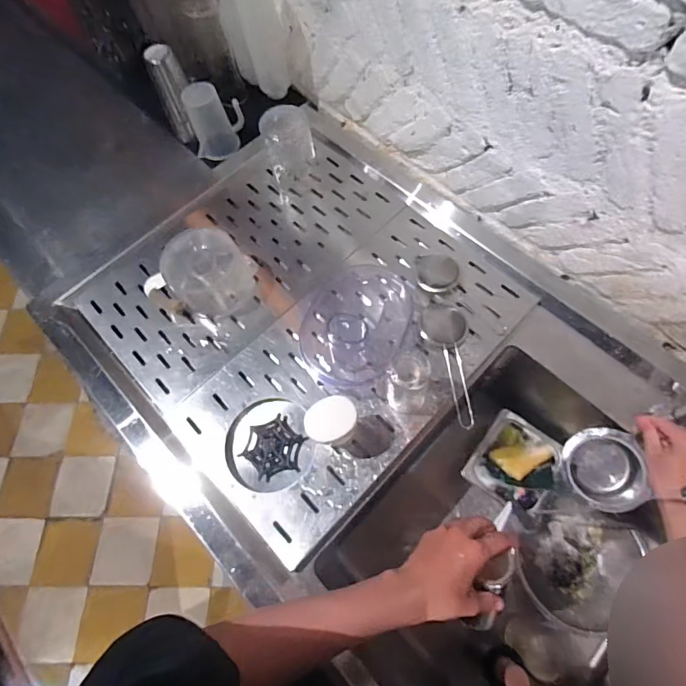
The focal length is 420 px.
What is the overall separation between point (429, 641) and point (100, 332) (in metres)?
0.838

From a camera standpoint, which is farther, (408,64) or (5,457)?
(5,457)

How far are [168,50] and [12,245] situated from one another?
1.662 ft

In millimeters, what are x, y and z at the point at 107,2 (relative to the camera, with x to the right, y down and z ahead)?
(-542, -785, 947)

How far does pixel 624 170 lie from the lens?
56.6 centimetres

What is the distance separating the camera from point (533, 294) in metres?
0.745

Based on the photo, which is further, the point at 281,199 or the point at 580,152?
the point at 281,199

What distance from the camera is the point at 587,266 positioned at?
0.744m

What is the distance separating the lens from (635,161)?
54.5 centimetres

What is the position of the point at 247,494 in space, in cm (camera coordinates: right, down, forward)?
(-14.6, 23.2, 66.2)

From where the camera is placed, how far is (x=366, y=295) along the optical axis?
2.527 ft

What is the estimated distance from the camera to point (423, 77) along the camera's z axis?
71.7cm

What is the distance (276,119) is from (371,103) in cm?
23.4

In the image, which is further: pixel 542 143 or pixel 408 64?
pixel 408 64

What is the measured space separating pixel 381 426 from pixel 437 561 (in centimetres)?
24.1

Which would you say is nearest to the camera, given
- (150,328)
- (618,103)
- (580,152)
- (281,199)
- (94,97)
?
(618,103)

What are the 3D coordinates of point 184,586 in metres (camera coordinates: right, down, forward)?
(-0.478, 0.734, 1.323)

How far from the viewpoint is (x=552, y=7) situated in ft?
1.602

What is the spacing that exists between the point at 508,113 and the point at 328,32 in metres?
0.422

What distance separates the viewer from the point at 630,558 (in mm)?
800

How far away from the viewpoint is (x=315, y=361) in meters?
0.725

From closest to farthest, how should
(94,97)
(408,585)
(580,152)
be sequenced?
(408,585), (580,152), (94,97)

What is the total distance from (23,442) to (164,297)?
3.711 ft
